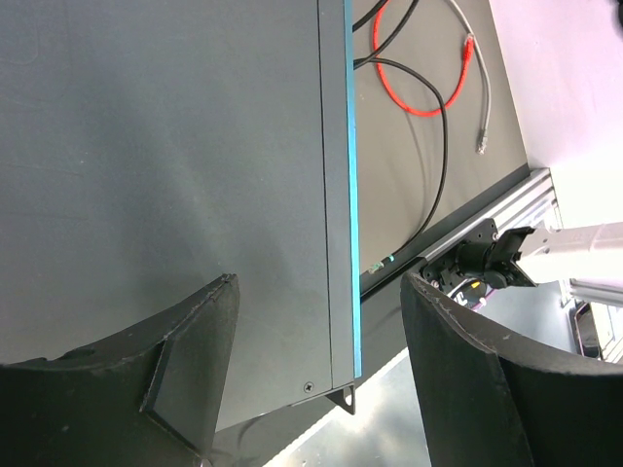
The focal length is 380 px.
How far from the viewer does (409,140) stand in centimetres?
61.0

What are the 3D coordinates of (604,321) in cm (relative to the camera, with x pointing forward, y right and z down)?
(95.5, 73.3, 22.3)

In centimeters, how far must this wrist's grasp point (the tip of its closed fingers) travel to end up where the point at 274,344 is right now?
4.9

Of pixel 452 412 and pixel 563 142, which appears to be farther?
pixel 563 142

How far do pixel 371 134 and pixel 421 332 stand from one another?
48.9cm

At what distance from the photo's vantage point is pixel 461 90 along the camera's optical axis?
26.08 inches

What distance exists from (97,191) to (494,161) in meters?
0.728

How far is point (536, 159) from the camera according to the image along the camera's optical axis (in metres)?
0.810

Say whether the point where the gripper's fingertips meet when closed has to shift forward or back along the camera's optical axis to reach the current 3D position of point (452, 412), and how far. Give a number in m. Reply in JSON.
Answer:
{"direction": "back", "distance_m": 0.056}

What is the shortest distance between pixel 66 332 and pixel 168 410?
0.078m

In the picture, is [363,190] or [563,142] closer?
[363,190]

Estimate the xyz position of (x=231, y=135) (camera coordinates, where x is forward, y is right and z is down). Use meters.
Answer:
(0.162, -0.037, -0.042)

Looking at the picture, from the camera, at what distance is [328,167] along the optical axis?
189 millimetres

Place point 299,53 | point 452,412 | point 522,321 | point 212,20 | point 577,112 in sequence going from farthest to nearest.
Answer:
1. point 522,321
2. point 577,112
3. point 299,53
4. point 212,20
5. point 452,412

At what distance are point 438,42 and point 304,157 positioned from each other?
568 millimetres

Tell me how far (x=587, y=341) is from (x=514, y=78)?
0.659 meters

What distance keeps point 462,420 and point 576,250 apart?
0.479 meters

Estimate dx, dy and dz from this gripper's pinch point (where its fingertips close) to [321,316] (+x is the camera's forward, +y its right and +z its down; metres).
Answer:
(0.043, 0.002, 0.023)

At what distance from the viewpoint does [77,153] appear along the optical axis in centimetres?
13.3

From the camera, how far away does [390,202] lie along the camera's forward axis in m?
0.600

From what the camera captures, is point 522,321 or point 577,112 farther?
point 522,321

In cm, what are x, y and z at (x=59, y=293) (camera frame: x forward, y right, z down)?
(13.3, -9.1, 2.1)

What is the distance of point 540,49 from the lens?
695mm

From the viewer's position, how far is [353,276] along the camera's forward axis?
0.201 m

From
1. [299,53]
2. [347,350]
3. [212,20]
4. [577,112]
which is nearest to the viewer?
[212,20]

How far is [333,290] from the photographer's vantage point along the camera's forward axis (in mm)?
195

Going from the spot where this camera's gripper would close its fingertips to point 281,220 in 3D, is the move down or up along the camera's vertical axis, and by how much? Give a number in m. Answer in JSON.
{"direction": "up", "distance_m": 0.026}
